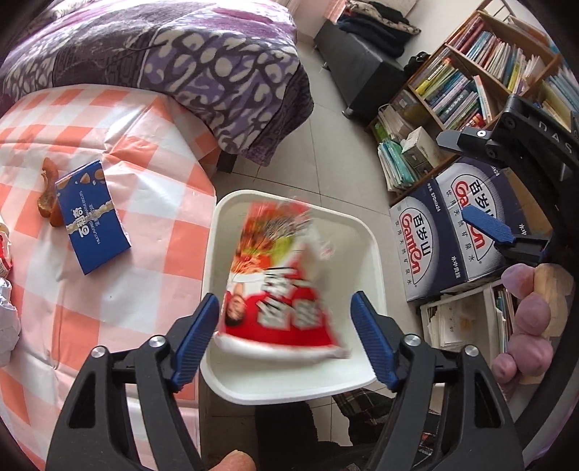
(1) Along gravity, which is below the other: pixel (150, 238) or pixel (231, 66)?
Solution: pixel (150, 238)
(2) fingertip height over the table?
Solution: about 8.1 centimetres
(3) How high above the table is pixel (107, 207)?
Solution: about 2.6 centimetres
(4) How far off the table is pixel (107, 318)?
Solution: about 0.0 centimetres
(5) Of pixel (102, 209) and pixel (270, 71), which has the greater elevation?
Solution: pixel (270, 71)
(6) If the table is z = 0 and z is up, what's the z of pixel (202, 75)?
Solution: about 2.4 centimetres
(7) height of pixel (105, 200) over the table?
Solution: about 2.8 centimetres
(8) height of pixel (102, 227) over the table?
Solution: about 2.1 centimetres
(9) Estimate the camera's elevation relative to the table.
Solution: about 20.3 centimetres
